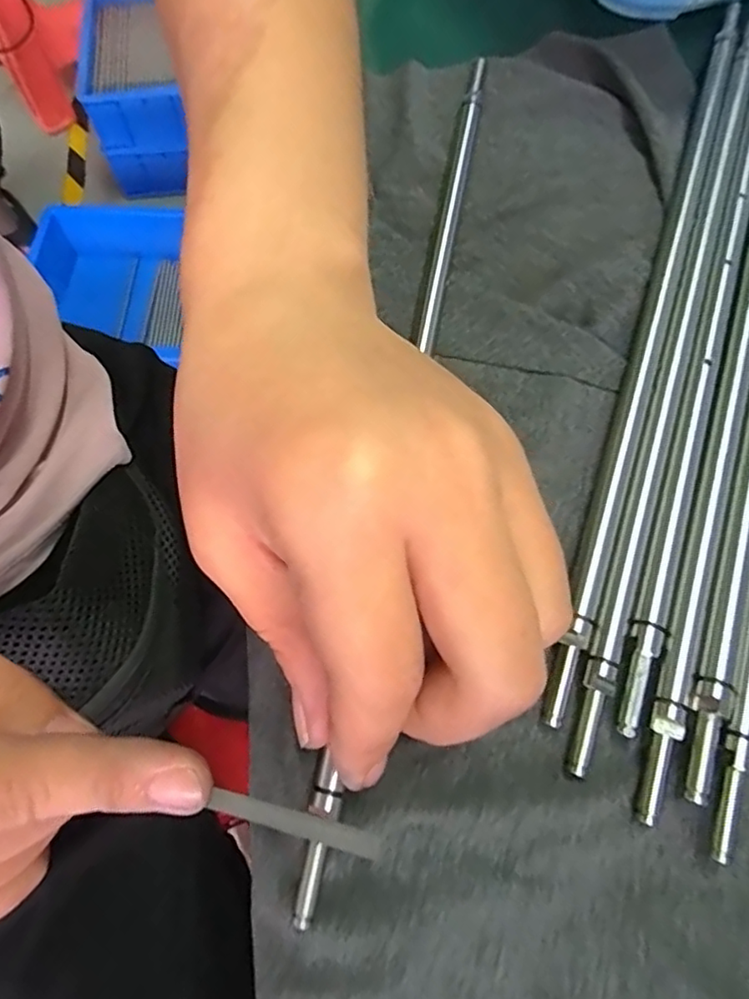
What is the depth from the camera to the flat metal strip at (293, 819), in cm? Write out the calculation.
Edge pixels: (210, 797), (381, 849)
Real span across the line of sight ≈ 4.1 cm
Span in the image = sqrt((381 - 210)^2 + (849 - 797)^2) = 179 px
Focal length ≈ 600 px
Distance from the camera = focal length * real span / span in the image = 600 * 4.1 / 179 = 13.7 cm
